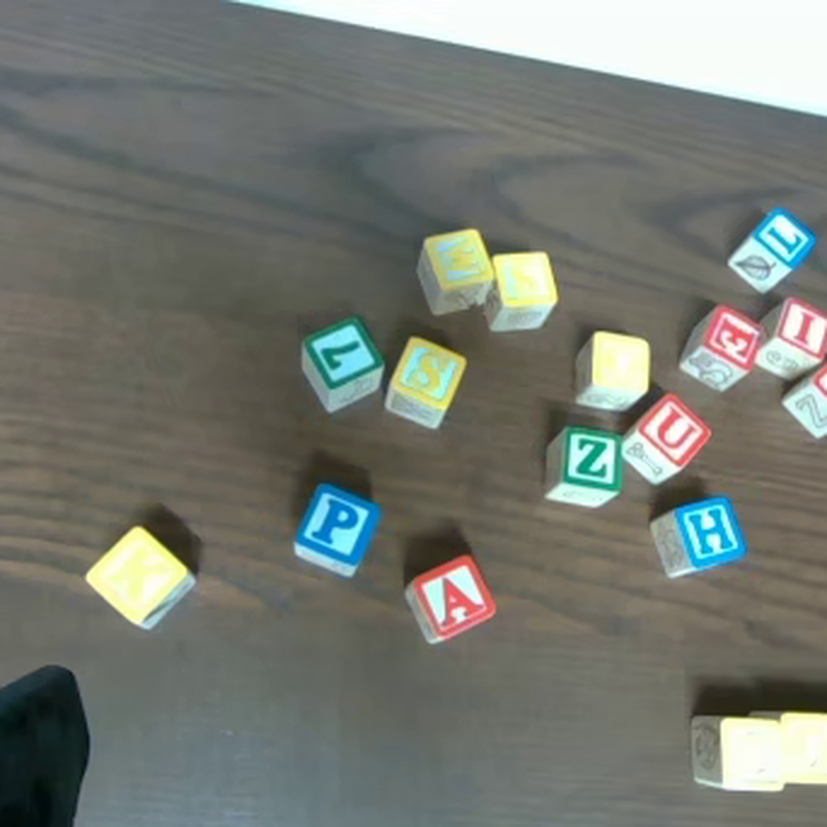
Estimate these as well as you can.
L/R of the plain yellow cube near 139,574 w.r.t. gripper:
Left
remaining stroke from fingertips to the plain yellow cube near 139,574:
19.8 cm
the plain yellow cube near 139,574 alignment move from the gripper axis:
13.3 cm to the left, 12.4 cm down
